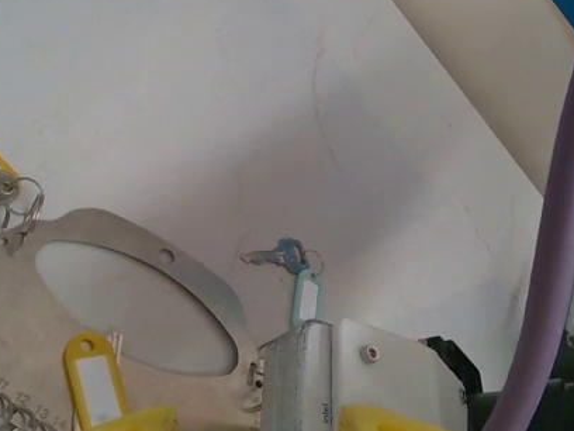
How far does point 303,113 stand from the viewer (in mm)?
444

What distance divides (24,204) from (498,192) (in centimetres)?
50.4

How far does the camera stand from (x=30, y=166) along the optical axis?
0.269 metres

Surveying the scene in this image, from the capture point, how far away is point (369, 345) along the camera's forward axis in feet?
0.555

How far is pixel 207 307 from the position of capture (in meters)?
0.298

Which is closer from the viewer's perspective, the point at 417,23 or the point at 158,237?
the point at 158,237

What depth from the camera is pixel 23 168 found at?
0.266m

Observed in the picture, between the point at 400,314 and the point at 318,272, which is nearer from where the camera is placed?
the point at 318,272

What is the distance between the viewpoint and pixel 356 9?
0.598 metres

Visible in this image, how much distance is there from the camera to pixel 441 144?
578mm

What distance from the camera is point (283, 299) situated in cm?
33.9

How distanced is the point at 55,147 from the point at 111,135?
0.119ft

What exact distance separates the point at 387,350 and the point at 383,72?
44.3 cm

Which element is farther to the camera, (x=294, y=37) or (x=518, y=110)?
(x=518, y=110)

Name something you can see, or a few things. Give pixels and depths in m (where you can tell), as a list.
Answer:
- pale teal key [284,259]: 0.355 m
- keyring [207,419]
- purple cable [573,173]

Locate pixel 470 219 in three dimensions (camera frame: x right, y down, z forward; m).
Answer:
(0.176, 0.004, 0.546)

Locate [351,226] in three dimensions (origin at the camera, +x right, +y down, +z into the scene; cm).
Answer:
(4.7, 0.8, 41.8)

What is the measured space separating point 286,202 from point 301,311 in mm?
80
